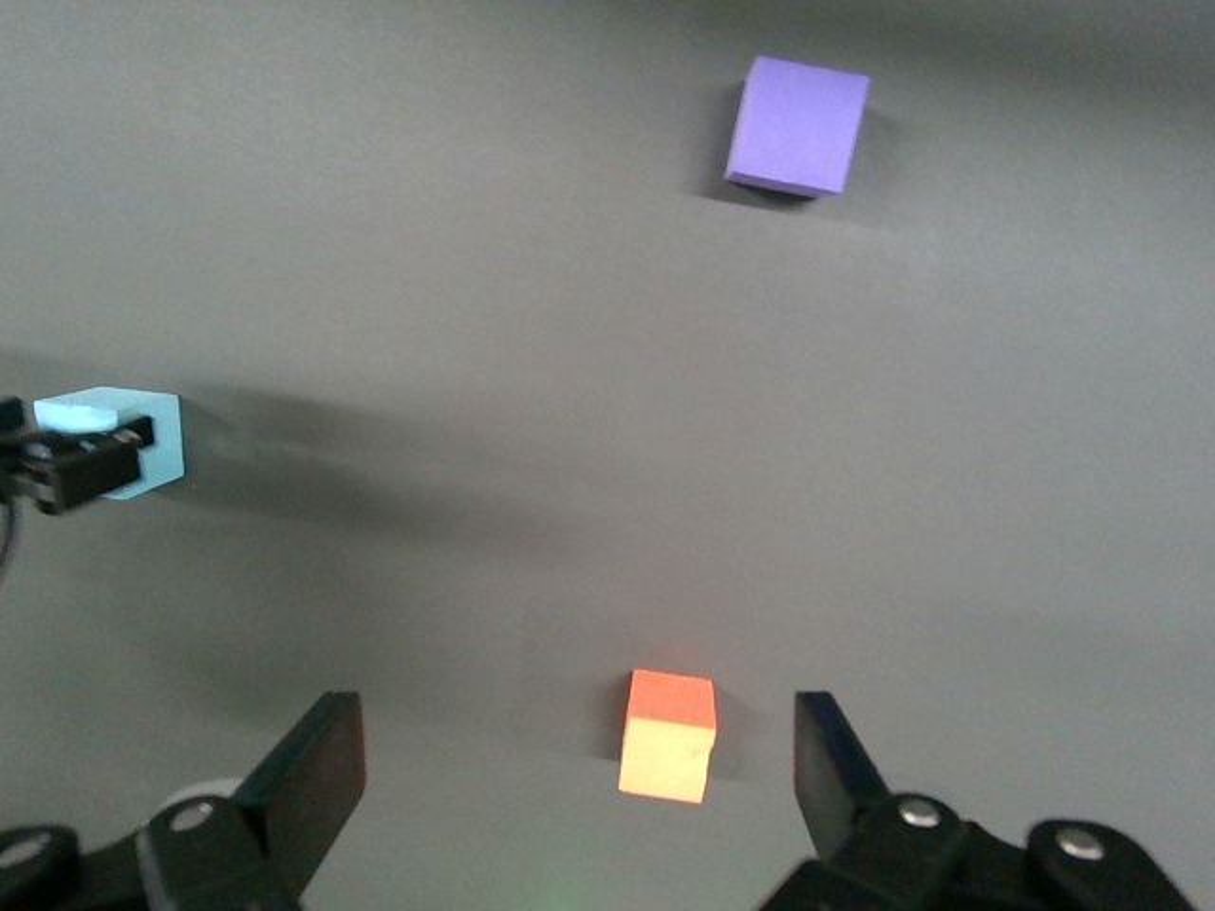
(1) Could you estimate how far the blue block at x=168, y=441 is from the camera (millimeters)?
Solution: 519 millimeters
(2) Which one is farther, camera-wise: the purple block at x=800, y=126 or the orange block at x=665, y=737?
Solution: The orange block
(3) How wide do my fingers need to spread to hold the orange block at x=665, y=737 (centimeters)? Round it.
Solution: 6 centimeters
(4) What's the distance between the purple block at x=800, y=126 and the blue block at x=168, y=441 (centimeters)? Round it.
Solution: 47 centimeters
